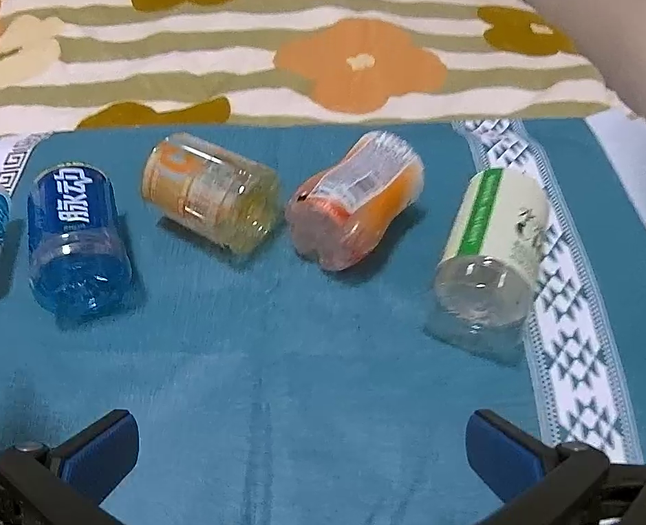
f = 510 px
Which has the larger distance to the camera, pixel (29, 163) or pixel (183, 12)?
=> Pixel (183, 12), it's more distant.
Which has the larger distance to the camera, pixel (634, 221) or pixel (357, 34)?
=> Pixel (357, 34), it's more distant.
Which has the larger distance to the camera, pixel (255, 332) or pixel (554, 28)?
=> Pixel (554, 28), it's more distant.
